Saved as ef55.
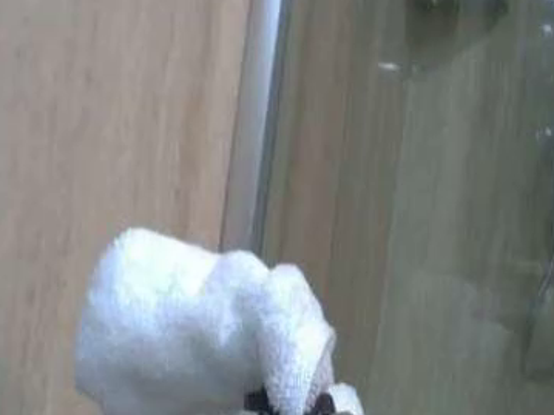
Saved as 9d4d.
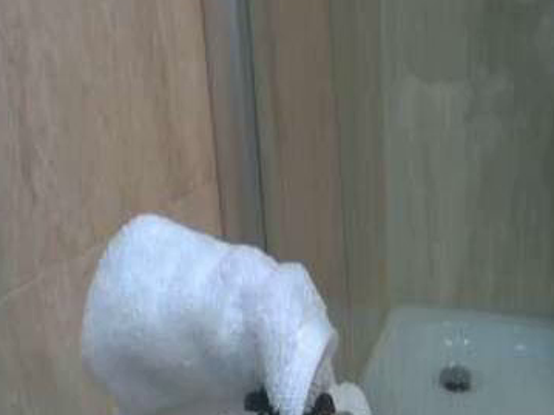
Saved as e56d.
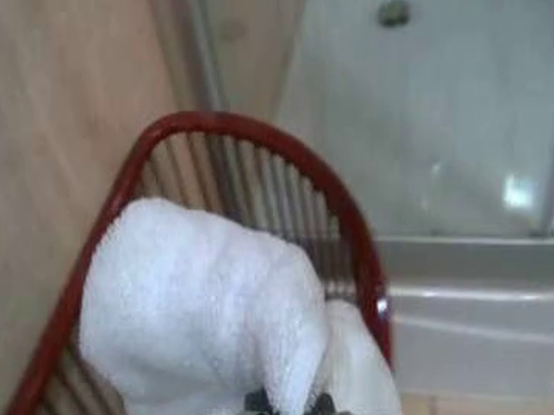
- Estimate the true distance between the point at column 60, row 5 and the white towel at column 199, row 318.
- roughly 9 in
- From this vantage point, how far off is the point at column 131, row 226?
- roughly 8 in
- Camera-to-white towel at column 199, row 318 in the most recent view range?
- roughly 7 in
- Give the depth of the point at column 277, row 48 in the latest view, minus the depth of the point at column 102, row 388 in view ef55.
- 12 in
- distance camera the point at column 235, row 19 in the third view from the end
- roughly 22 in
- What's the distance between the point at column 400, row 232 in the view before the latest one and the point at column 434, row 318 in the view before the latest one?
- roughly 3 in
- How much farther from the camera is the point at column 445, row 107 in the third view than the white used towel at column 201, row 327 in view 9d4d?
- 12 in
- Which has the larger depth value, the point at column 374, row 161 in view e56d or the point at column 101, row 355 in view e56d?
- the point at column 374, row 161 in view e56d
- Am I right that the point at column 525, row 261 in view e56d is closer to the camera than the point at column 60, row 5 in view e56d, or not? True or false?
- false
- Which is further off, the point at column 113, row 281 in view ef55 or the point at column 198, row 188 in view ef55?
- the point at column 198, row 188 in view ef55
